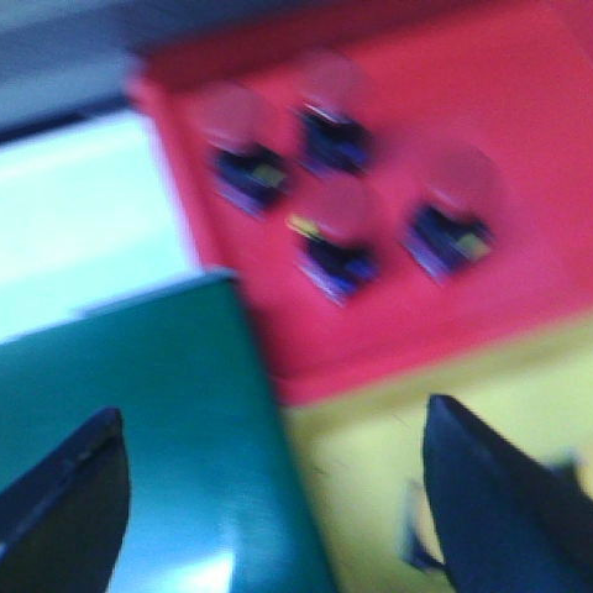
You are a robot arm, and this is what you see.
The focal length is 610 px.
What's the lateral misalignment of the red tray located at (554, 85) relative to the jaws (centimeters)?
18.8 cm to the right

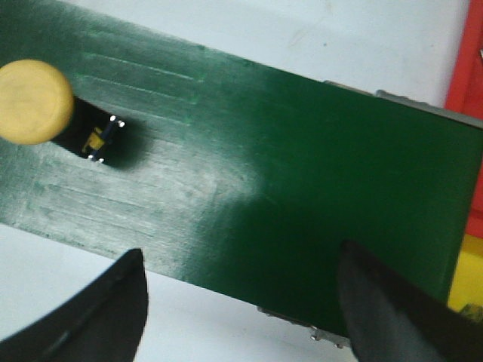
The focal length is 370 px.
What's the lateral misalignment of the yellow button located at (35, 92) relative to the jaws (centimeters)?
7.8 cm to the left

